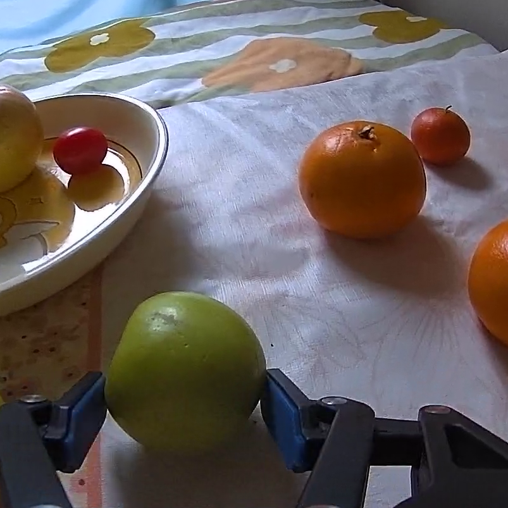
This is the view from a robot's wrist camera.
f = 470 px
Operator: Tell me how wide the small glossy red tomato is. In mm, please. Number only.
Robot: 34
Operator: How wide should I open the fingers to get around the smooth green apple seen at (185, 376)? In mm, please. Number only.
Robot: 43
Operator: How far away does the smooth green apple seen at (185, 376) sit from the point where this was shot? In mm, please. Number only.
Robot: 125
